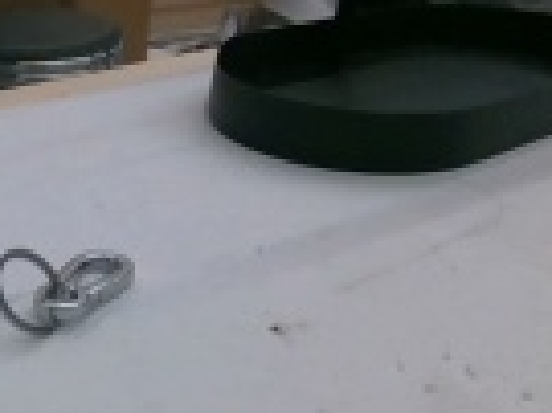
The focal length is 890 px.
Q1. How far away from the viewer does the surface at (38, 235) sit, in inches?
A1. about 13.4 inches

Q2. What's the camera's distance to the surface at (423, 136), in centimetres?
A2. about 43.4 centimetres

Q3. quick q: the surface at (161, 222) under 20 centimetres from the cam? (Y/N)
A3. N

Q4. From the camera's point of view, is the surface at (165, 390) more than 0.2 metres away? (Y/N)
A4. Y

